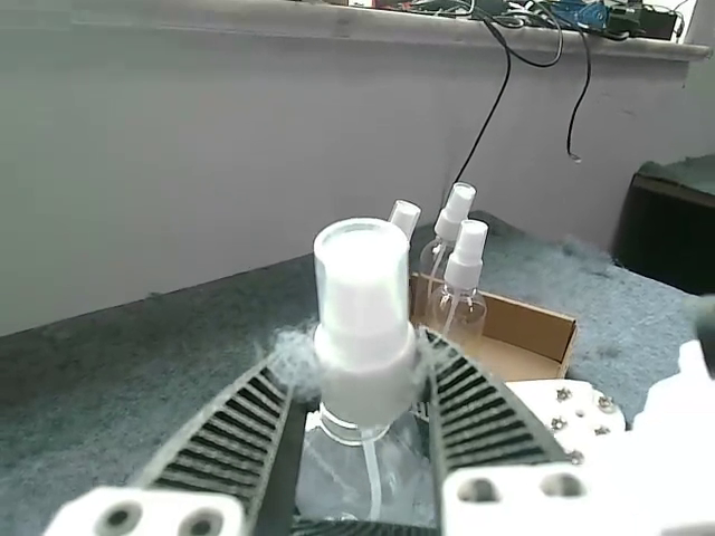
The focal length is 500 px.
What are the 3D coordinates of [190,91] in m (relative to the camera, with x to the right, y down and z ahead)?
(-0.148, -0.157, 0.447)

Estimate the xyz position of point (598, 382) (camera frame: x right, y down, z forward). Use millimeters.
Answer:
(200, 95, 421)

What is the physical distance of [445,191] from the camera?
73.7cm

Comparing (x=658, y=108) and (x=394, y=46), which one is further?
(x=658, y=108)

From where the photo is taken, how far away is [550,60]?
0.750m

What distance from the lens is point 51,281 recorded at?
0.432 metres

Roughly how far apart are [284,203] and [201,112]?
135mm

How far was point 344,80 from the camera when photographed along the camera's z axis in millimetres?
549

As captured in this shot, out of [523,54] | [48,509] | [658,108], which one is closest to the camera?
[48,509]

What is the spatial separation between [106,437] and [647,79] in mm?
1129

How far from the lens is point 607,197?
1113mm

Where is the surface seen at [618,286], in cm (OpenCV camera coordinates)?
(30.1, 2.1, 58.6)

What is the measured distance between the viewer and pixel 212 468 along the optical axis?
0.089 metres

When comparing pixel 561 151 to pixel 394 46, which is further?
pixel 561 151

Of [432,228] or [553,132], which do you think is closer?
[432,228]

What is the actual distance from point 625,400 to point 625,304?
0.580ft

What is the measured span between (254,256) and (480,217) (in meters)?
0.373

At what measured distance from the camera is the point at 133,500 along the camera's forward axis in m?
0.076

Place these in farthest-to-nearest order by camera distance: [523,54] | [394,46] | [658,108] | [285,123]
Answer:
[658,108] > [523,54] > [394,46] > [285,123]

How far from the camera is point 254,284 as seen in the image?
534 mm

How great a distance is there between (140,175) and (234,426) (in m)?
0.403

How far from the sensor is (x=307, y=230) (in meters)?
0.596

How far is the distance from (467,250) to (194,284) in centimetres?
31.3
